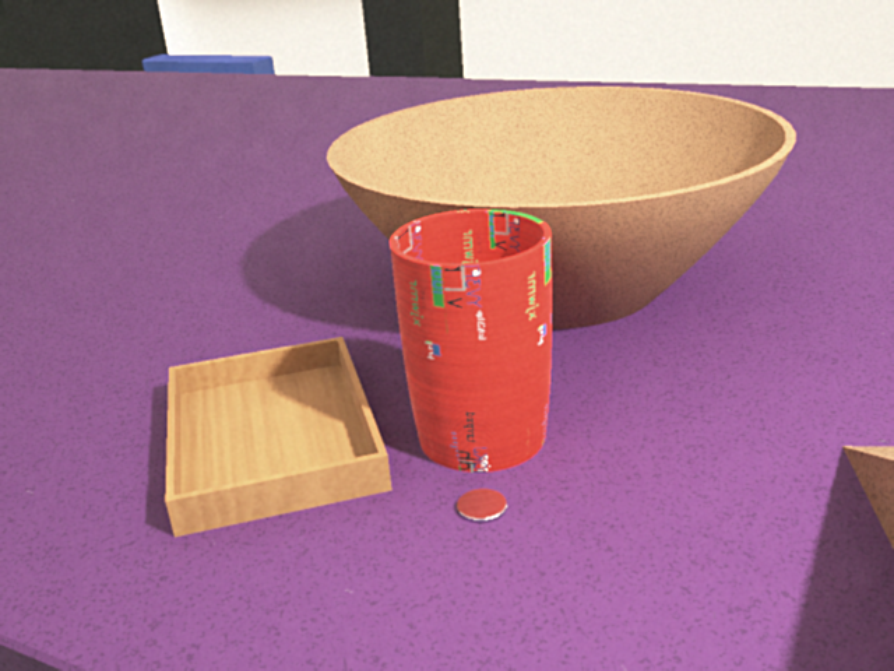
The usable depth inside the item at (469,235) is 0.086 m.
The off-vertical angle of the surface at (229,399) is 90 degrees.
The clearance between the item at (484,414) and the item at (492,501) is 0.013 m.
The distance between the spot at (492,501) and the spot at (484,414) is 0.032 m.
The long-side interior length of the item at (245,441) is 0.104 m.
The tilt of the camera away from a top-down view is 64 degrees.
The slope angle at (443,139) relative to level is 59 degrees.
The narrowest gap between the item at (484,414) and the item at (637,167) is 0.010 m.
